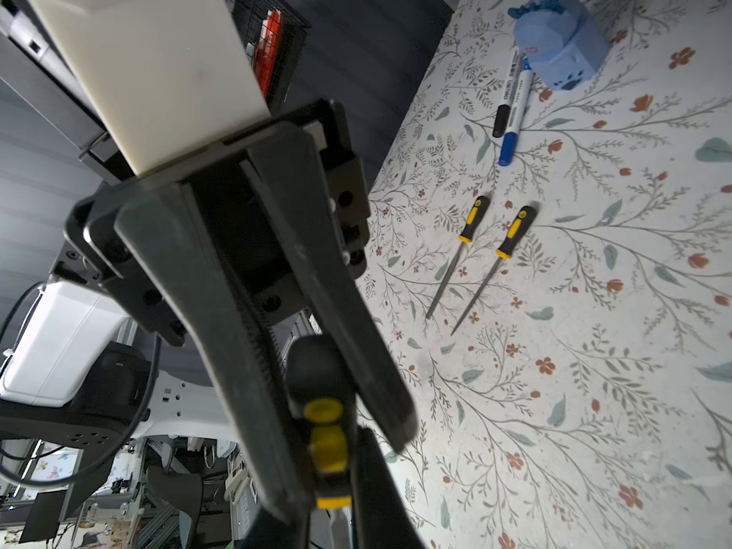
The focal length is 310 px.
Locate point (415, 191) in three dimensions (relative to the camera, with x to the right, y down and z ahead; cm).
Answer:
(8.5, -14.0, 56.5)

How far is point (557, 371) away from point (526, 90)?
32.8 cm

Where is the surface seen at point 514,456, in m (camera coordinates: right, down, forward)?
(0.151, 0.175, 0.339)

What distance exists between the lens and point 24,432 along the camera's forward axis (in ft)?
0.86

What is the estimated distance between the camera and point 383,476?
73mm

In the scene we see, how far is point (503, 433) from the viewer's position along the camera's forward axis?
35.2cm

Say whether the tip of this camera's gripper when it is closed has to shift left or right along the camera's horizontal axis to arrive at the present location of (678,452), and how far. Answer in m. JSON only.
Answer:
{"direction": "right", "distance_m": 0.240}

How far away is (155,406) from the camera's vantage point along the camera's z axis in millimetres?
340

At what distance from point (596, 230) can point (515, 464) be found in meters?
0.23

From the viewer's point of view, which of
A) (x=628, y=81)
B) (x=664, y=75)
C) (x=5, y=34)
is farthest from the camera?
(x=628, y=81)

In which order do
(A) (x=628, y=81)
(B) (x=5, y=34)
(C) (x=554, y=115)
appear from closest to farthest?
(B) (x=5, y=34)
(A) (x=628, y=81)
(C) (x=554, y=115)

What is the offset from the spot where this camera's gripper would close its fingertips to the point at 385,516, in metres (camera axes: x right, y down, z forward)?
(0.013, -0.005, -0.033)

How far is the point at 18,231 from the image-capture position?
0.46 metres

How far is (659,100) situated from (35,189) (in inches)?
32.48

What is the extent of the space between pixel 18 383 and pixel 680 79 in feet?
2.10

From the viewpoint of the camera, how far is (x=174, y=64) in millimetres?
82

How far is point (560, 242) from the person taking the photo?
35.5 cm

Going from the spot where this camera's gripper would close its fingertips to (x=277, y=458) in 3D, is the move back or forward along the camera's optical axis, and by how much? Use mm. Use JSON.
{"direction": "back", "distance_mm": 33}

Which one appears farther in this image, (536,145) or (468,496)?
(536,145)

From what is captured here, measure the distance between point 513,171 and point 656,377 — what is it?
0.829 ft

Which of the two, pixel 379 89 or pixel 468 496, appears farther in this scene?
pixel 379 89

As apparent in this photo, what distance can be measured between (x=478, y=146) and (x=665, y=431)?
0.36 m

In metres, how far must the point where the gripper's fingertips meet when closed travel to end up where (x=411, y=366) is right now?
0.39

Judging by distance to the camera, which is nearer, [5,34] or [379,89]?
[5,34]

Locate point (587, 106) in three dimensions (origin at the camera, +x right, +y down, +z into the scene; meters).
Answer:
(0.244, -0.174, 0.367)

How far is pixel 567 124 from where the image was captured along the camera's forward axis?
381mm

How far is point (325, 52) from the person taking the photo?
55.6 cm
